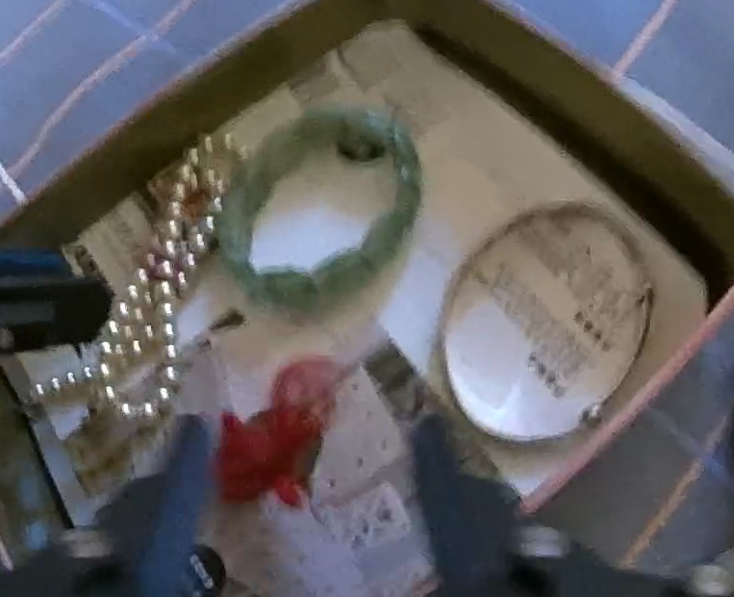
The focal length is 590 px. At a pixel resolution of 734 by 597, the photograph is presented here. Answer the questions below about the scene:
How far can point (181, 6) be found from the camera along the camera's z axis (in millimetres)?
238

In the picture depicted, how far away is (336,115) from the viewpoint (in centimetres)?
19.1

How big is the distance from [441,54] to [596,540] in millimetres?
167

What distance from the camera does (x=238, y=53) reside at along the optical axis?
0.167 meters

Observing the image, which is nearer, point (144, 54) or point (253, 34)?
point (253, 34)

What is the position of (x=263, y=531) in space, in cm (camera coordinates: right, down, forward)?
(-2.8, 6.5, 15.4)

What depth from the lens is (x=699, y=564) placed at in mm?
132

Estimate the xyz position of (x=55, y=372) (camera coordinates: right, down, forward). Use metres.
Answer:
(-0.105, 0.026, 0.179)

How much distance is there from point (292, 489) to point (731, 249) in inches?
5.35

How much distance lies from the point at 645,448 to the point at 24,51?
0.324 m

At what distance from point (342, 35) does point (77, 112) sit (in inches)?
4.78

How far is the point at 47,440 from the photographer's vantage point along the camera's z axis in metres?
0.170

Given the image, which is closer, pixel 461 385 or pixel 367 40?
pixel 461 385

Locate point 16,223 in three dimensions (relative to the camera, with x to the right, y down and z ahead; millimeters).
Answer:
(-107, -23, 157)

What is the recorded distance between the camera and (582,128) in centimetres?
16.5

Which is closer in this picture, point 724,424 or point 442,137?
point 724,424

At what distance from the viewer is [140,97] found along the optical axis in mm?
219

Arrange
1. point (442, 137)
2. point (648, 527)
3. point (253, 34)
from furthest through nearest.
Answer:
point (442, 137), point (253, 34), point (648, 527)

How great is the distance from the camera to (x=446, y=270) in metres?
0.174

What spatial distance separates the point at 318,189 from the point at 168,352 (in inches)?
2.83

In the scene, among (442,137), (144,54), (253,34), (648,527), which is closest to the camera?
(648,527)

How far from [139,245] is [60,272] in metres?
0.042

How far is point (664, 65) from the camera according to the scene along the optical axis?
189mm
